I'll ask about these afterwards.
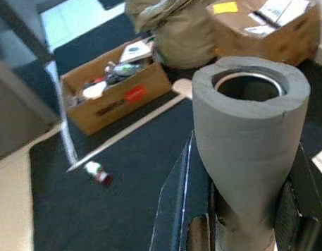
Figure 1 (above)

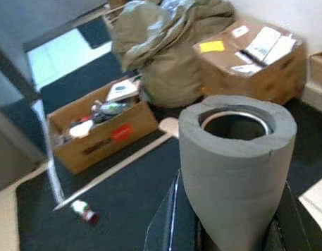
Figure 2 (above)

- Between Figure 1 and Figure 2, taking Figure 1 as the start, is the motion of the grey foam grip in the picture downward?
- yes
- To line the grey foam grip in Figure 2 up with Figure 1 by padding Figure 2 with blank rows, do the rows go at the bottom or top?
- bottom
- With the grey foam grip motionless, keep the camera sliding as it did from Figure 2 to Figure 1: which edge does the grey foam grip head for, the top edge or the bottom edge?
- the top edge
